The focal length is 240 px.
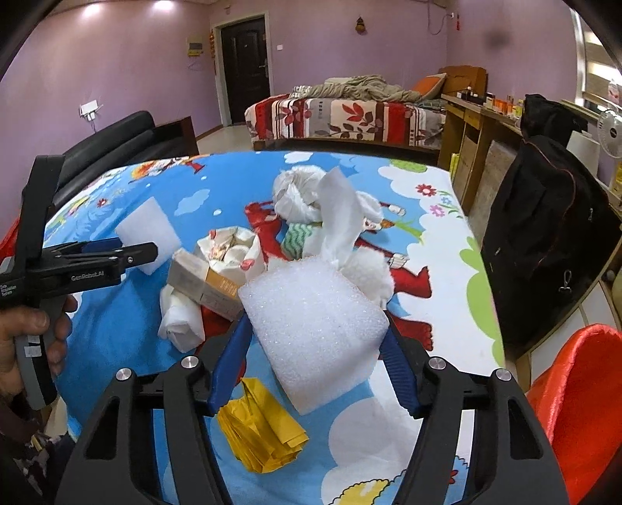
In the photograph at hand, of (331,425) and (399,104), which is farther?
(399,104)

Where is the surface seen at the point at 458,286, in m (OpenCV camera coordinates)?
(0.144, 0.029, 0.205)

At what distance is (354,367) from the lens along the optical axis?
0.333 ft

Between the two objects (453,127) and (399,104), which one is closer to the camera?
(453,127)

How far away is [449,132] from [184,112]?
3.38 meters

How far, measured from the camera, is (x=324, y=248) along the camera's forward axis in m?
0.17

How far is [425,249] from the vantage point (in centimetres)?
24.4

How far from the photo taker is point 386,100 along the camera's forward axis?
6.908ft

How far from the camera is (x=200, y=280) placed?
164 mm

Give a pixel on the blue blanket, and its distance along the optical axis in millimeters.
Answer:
(117,311), 193 millimeters

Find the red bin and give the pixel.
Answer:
(583, 392)

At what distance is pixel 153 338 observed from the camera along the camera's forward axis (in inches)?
6.81

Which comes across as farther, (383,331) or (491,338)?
(491,338)

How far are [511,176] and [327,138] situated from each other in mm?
1727

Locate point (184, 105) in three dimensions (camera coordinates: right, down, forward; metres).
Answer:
(-1.878, -2.205, 2.596)

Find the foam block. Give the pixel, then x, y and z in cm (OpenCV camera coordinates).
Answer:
(311, 323), at (-0.1, 2.8, 9.9)

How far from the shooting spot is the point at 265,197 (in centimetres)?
34.2

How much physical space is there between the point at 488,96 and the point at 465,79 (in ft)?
1.93

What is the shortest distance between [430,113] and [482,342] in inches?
84.46

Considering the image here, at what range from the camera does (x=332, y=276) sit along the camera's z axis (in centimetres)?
11.9
